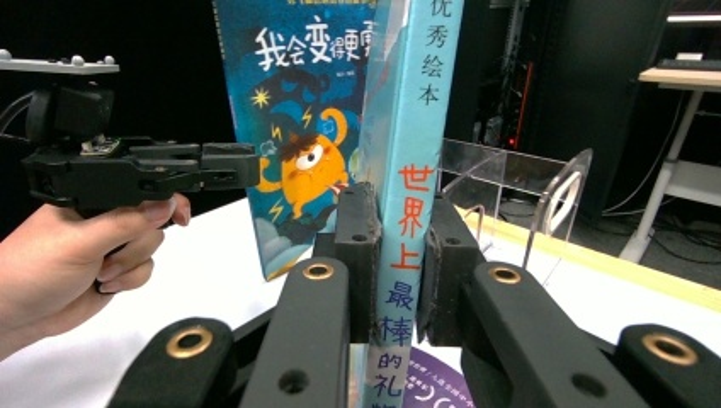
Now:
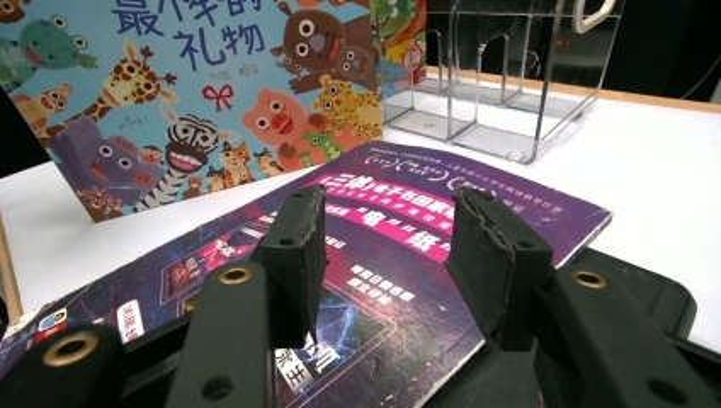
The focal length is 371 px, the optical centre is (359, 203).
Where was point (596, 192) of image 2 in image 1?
hidden
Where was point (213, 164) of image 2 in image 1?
hidden
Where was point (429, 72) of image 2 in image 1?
hidden
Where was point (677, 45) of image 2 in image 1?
[616, 161]
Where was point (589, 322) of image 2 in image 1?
on the gripper
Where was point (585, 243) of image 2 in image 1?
out of view
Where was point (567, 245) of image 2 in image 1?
out of view
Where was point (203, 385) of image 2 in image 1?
on the gripper
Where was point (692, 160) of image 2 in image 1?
hidden
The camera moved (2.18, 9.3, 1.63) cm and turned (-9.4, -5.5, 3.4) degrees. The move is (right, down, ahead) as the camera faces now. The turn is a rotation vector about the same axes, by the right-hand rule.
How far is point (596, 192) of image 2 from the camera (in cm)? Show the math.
Match in image 1: hidden, so can't triangulate
Estimated depth: about 26.4 cm
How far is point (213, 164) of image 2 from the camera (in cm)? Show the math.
Match in image 1: hidden, so can't triangulate
Estimated depth: about 31.7 cm
